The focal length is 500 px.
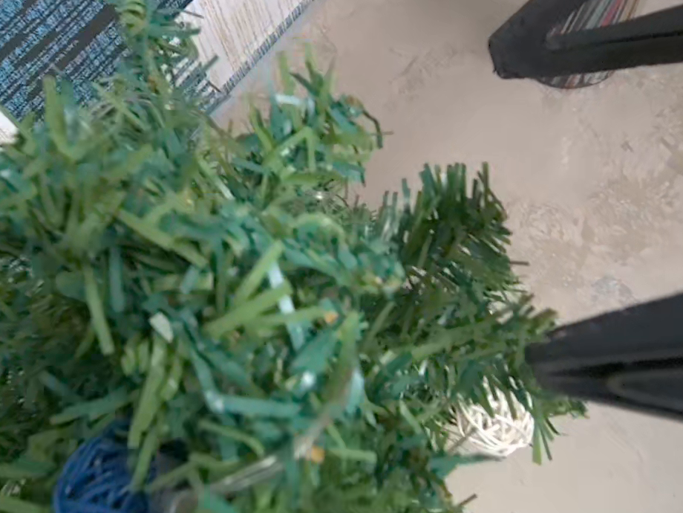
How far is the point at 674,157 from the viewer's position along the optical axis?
0.486 metres

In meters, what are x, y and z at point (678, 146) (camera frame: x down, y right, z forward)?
(-0.088, 0.279, 0.490)

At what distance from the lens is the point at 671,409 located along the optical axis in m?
0.108

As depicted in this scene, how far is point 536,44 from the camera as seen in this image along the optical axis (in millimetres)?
165

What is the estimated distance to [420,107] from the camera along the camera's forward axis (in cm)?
55.3

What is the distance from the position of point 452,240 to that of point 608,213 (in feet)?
1.157

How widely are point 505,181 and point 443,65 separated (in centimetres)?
15.9

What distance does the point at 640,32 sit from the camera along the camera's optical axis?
0.166 metres

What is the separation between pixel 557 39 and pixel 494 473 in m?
0.302

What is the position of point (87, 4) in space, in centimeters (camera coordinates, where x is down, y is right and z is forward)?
(-22.7, -24.6, 44.0)

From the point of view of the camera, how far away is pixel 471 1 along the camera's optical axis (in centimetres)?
61.8

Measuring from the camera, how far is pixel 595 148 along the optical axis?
0.500 m

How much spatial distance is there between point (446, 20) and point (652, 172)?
269 millimetres

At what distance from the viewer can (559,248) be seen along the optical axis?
459 millimetres

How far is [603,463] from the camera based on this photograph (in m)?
0.381

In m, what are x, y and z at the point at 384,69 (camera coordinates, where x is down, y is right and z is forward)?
(-0.200, 0.043, 0.589)
